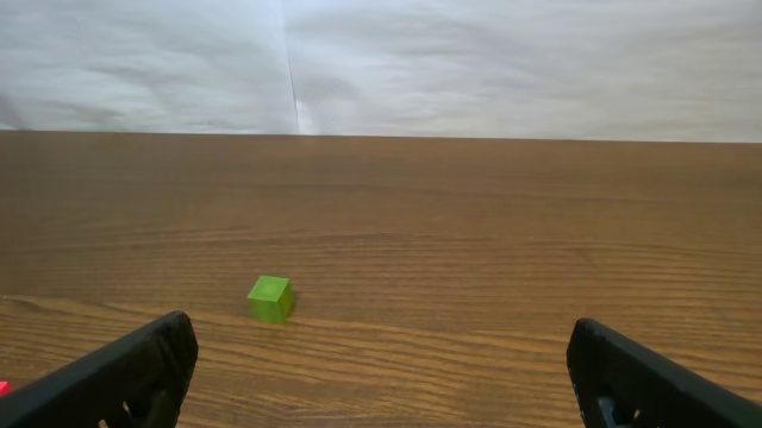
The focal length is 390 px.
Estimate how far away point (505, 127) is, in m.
0.608
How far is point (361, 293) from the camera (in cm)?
34.7
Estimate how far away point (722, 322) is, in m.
0.306
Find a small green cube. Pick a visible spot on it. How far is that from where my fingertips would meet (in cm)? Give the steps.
Where the fingertips would meet: pixel (380, 337), depth ~ 9.9 cm
Small green cube: pixel (270, 296), depth ~ 31.4 cm
Forward = object depth - fingertip depth = 31.4 - 9.9 = 21.5 cm
Right of the fingertips ~ -8.8 cm
Down from the fingertips ~ 3.3 cm
Straight-line distance = sqrt(forward**2 + right**2 + down**2) = sqrt(21.5**2 + (-8.8)**2 + 3.3**2) = 23.5 cm
